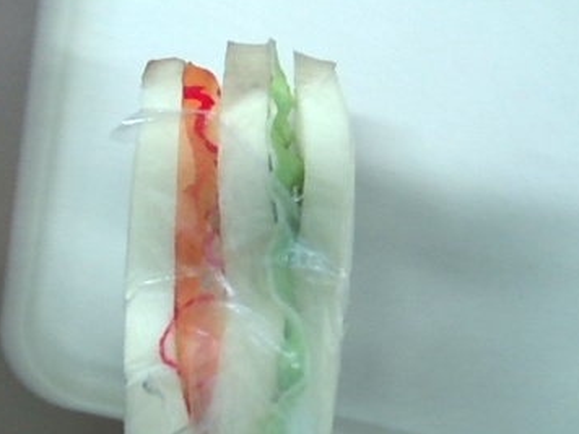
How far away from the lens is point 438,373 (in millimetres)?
271

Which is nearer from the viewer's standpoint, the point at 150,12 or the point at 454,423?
the point at 150,12

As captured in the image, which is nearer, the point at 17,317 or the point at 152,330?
the point at 152,330

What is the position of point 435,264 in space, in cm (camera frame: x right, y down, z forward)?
(6.0, 2.0, 25.9)

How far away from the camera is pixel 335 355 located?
0.117m

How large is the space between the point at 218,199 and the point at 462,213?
157mm

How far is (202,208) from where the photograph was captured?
12.1cm

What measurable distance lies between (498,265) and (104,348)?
0.561 ft

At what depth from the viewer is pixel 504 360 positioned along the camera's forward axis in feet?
0.881

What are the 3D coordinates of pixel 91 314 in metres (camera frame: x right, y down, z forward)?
(-0.084, 0.042, 0.268)

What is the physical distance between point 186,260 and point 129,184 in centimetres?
14.5

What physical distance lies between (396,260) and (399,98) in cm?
6.5

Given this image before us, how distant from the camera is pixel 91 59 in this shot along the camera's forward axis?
0.243m

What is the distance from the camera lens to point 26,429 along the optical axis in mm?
287

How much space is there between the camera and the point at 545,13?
0.234 meters

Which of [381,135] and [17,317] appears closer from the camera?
[381,135]

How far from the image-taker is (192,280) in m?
0.116

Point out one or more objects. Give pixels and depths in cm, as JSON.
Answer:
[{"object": "sandwich", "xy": [239, 324], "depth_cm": 11.3}, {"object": "tray", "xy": [552, 177], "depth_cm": 24.9}]
